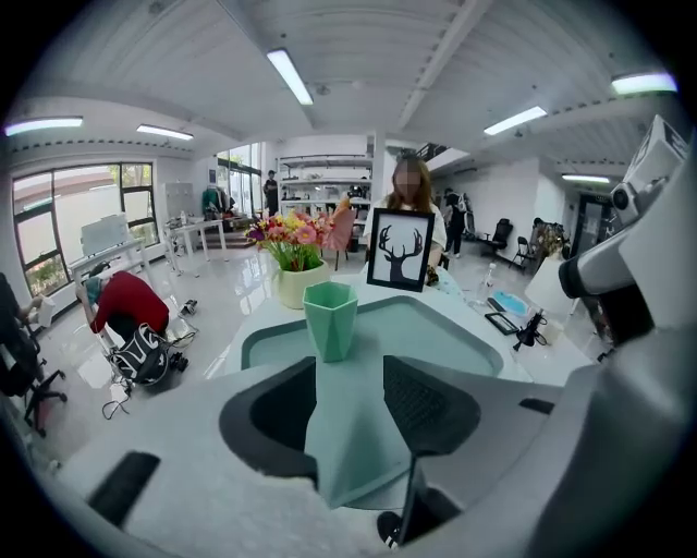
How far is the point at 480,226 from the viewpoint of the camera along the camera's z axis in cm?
427.2

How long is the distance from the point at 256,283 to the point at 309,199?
6.950 feet

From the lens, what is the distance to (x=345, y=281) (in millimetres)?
459

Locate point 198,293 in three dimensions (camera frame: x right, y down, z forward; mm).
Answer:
(-1799, 185, 1562)

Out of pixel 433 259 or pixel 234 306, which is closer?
pixel 433 259

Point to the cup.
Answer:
(329, 319)

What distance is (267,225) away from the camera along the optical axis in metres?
0.256

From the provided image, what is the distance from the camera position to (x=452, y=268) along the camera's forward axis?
2838mm

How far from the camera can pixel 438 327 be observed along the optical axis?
279 mm

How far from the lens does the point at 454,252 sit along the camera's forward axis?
3.641 metres

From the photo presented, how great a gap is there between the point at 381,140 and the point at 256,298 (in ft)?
12.838

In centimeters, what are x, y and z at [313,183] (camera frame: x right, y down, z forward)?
(-74.3, -195.4, 308.2)

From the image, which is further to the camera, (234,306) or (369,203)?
(369,203)

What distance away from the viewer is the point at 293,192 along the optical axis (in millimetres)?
3232

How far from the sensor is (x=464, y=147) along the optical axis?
289.1cm

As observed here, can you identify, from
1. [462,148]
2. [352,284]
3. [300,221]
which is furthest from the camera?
[462,148]

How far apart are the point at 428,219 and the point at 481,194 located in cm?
592.4

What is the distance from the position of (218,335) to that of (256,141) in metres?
4.441
